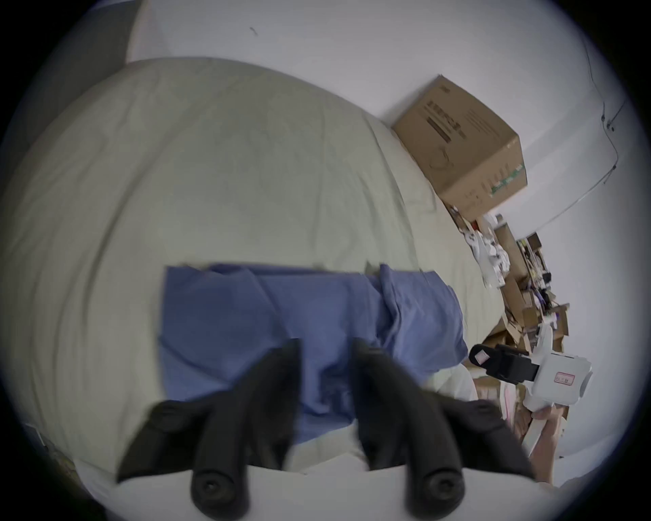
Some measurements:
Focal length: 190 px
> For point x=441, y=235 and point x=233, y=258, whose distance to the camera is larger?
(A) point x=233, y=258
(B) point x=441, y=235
(B) point x=441, y=235
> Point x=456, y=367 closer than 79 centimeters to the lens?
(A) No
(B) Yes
(B) Yes
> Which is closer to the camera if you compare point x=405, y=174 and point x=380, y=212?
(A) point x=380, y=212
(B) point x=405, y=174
(A) point x=380, y=212
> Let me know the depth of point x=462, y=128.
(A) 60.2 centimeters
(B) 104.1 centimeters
(A) 60.2 centimeters
